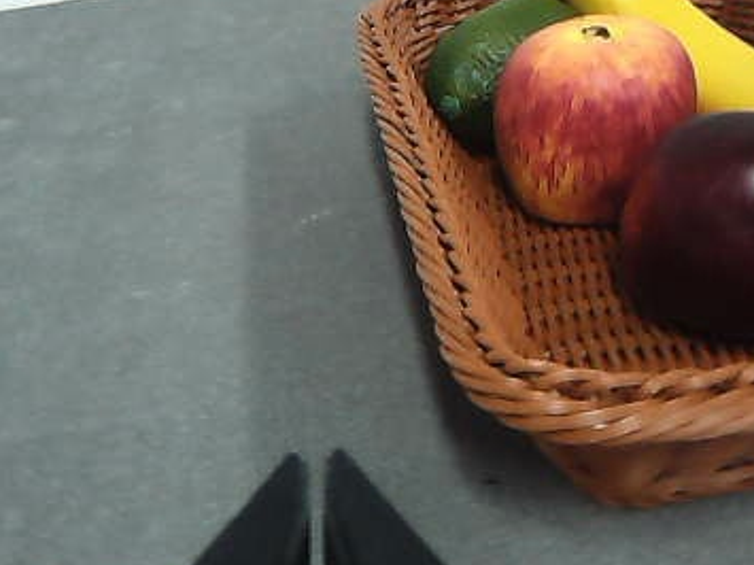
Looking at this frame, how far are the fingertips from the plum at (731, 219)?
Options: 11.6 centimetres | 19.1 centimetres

19.1 centimetres

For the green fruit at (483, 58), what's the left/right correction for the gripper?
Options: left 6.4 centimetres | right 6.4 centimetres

right 6.4 centimetres

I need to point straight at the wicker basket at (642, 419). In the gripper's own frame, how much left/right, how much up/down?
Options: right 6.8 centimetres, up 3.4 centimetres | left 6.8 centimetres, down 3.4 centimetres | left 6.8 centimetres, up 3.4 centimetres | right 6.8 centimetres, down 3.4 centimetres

right 6.8 centimetres, down 3.4 centimetres

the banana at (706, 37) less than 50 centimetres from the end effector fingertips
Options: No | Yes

Yes

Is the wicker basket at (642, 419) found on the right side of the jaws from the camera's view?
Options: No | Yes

Yes

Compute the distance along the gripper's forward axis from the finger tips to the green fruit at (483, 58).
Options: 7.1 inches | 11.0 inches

11.0 inches

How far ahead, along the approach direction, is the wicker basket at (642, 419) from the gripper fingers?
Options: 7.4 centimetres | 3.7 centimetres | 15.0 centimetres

7.4 centimetres

